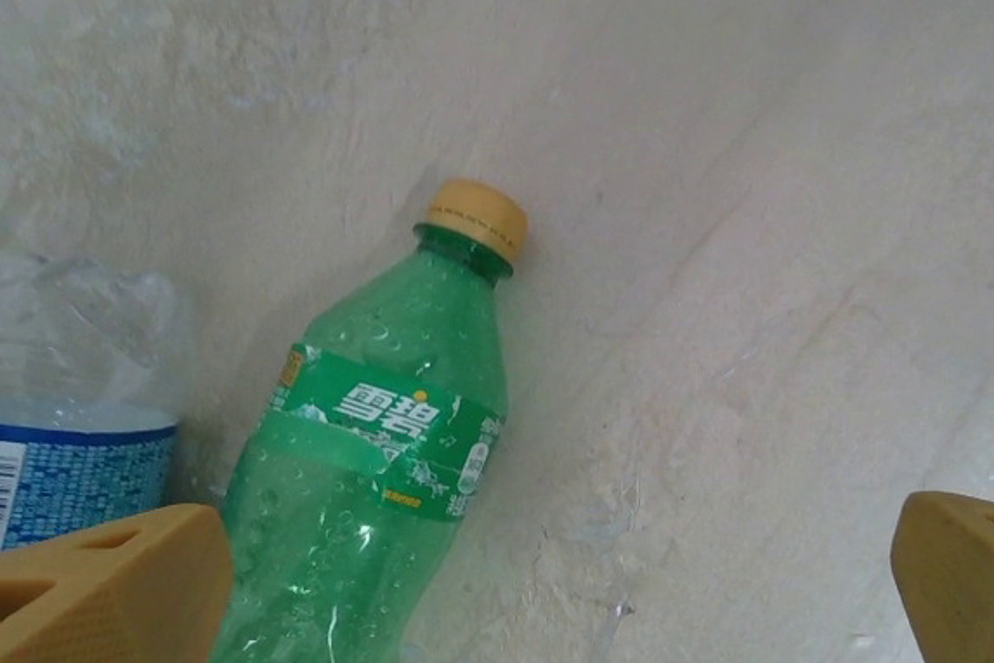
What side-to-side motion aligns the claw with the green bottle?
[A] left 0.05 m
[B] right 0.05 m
[A] left 0.05 m
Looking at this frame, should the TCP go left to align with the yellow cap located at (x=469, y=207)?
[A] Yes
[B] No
[A] Yes
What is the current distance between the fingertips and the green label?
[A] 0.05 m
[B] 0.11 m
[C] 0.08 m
[C] 0.08 m
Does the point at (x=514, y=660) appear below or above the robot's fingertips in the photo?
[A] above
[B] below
[B] below
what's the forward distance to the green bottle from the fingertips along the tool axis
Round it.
0.05 m
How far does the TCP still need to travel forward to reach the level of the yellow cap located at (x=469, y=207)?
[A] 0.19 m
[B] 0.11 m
[B] 0.11 m
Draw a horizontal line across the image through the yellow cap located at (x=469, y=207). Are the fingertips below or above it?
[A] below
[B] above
[A] below
